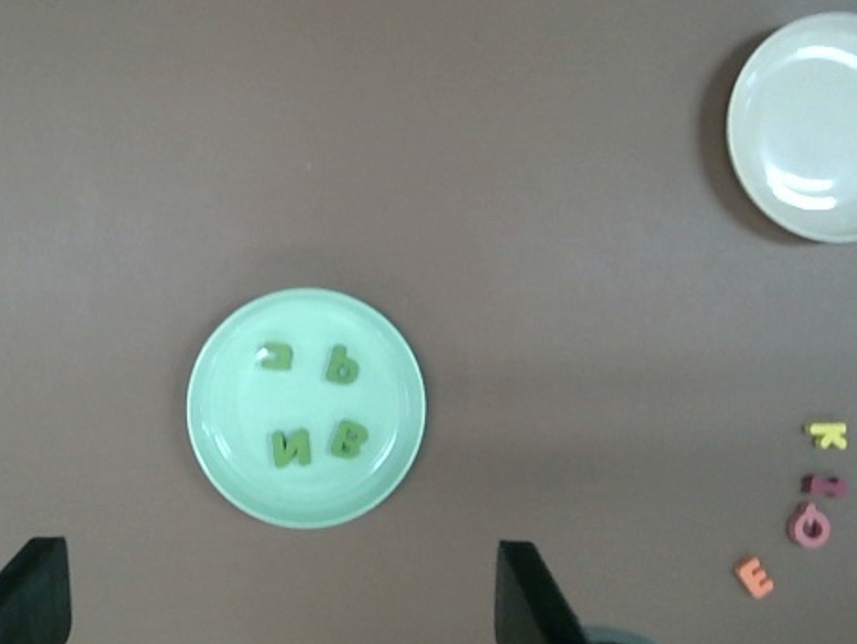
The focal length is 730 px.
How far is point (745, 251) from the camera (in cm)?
65.2
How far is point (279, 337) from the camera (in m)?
0.627
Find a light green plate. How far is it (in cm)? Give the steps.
Pixel: (307, 394)
Opposite edges: (305, 289), (305, 526)
Size in the image = 526 - 289 = 237 px
Actual size ~ 20.1 cm
Distance from the camera = focal length * actual size / size in the image = 730 * 20.1 / 237 = 61.9 cm
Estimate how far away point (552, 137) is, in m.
0.645
